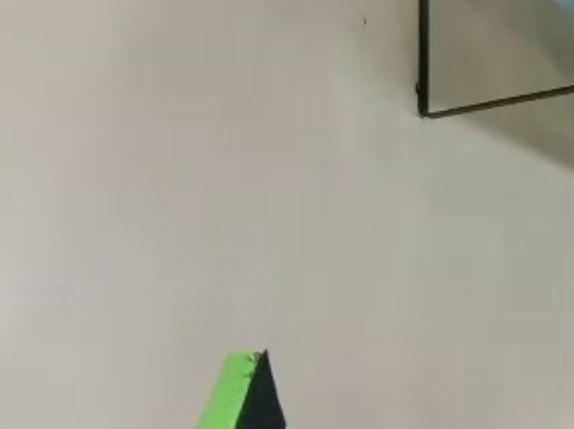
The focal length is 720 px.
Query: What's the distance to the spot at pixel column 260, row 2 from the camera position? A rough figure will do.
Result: 42 centimetres
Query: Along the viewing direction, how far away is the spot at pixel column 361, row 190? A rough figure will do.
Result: 47 centimetres
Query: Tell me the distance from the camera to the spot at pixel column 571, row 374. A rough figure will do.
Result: 71 centimetres
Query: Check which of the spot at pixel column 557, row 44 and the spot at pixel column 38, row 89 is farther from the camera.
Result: the spot at pixel column 557, row 44
